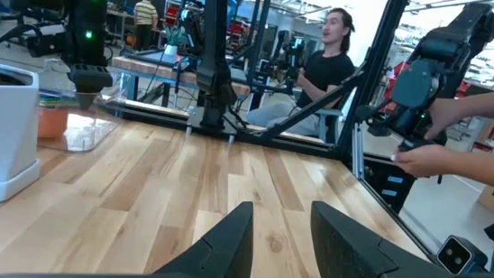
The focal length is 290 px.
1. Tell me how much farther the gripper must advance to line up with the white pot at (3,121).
0.213 metres
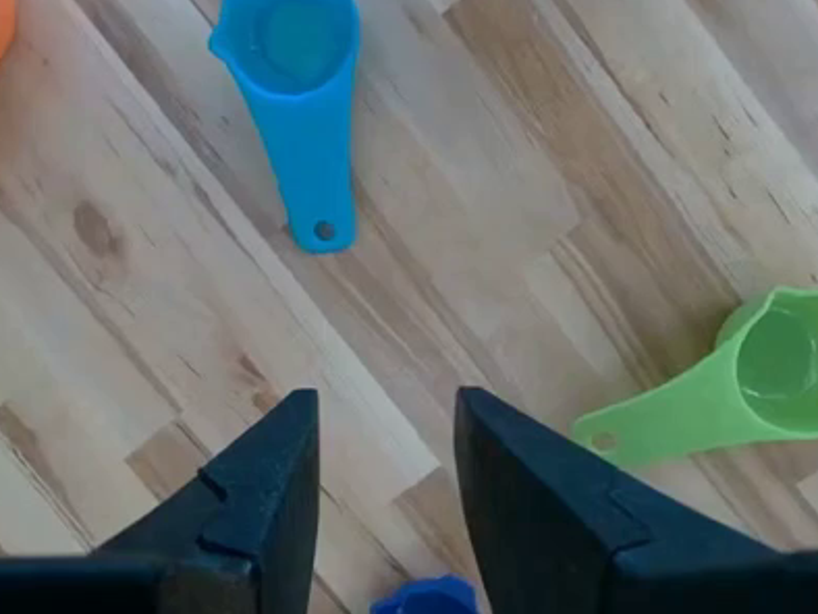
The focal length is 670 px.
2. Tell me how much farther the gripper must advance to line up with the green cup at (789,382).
0.188 metres
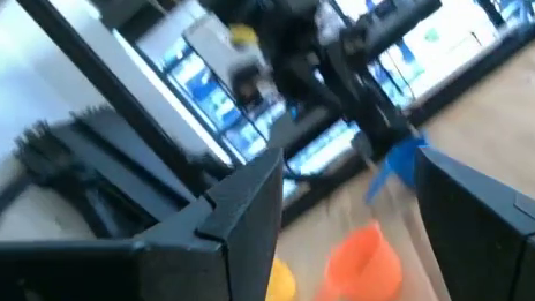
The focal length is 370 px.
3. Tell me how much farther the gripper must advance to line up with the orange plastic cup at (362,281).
0.215 metres
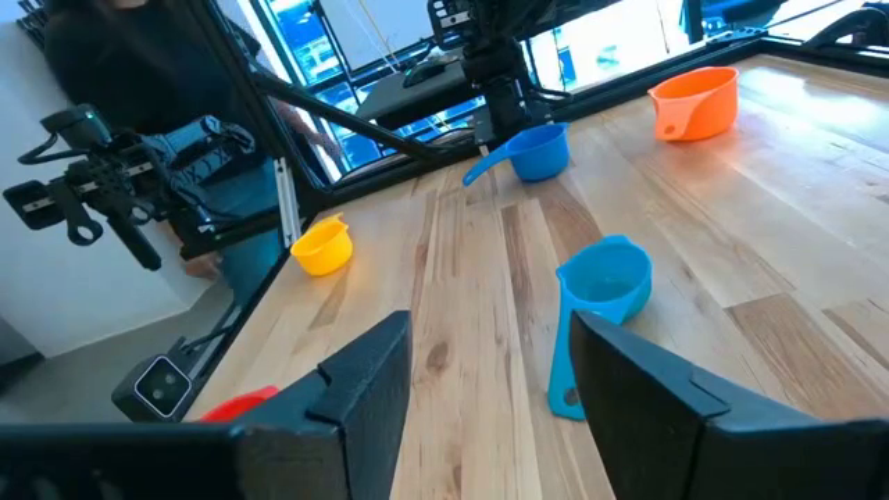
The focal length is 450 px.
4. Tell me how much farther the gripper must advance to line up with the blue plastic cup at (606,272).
0.204 metres
